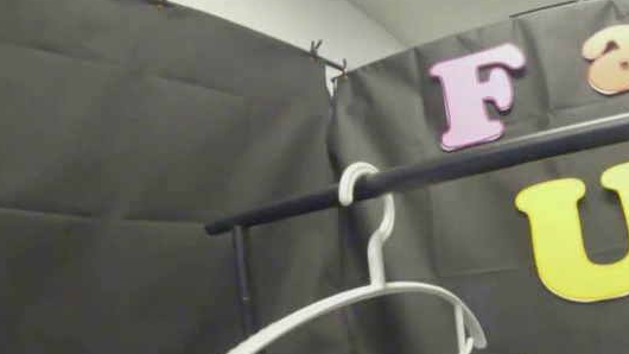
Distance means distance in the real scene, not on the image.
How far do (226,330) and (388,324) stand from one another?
1.309 ft

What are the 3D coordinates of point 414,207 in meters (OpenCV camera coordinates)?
(0.260, 0.089, 0.960)

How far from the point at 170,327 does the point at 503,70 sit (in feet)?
3.687

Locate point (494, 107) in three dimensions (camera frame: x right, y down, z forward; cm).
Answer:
(47.5, -22.4, 92.9)

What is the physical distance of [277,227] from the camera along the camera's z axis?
1011 mm

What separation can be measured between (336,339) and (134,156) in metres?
0.735

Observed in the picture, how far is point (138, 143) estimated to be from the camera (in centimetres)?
85.2

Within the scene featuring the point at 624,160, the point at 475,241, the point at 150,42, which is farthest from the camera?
the point at 150,42

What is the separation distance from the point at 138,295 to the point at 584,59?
1.265m

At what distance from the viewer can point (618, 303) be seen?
0.510 metres

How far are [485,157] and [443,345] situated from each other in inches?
27.84

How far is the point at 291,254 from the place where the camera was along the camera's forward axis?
0.999 meters

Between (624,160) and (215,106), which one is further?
(215,106)

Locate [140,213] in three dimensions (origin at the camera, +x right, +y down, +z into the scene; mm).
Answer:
(-401, 81, 794)

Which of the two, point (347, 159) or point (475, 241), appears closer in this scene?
point (475, 241)

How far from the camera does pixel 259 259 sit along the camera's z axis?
3.075 feet

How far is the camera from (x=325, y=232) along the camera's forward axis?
1.096 meters

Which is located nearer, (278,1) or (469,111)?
(469,111)

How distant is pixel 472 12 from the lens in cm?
248.7

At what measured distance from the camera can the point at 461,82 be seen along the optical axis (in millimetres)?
1028

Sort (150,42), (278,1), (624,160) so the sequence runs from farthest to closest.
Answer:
(278,1), (150,42), (624,160)

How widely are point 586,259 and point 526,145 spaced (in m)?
0.626

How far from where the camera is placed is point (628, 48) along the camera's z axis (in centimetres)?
69.6
